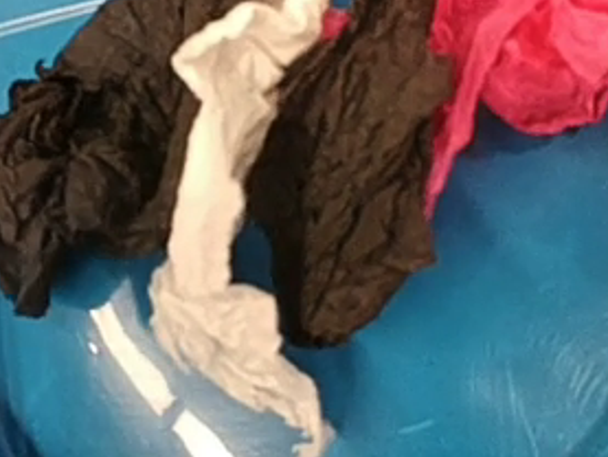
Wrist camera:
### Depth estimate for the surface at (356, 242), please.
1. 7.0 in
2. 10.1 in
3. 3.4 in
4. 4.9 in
3

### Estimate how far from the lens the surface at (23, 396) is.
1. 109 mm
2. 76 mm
1

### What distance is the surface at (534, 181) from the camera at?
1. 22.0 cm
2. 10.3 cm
2

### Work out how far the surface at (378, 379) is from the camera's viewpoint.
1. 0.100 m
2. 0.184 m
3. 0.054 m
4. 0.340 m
1

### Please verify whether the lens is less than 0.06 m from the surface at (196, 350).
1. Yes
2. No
2

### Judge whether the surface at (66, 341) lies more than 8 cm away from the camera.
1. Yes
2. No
1

